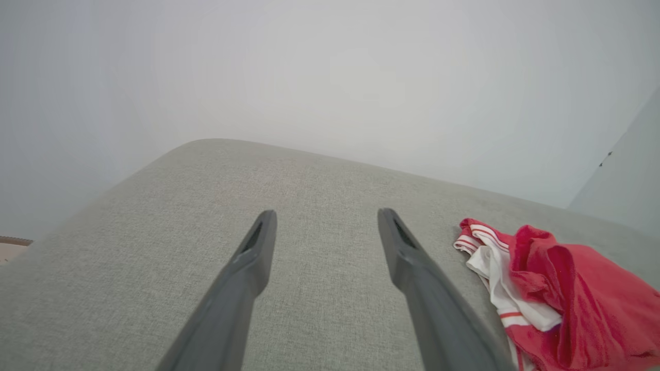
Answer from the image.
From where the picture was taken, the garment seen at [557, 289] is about 21.3 cm away.
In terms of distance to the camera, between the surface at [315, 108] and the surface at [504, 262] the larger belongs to the surface at [315, 108].
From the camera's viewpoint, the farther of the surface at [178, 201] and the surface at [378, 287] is the surface at [178, 201].
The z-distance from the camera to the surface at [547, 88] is 57.4 cm.
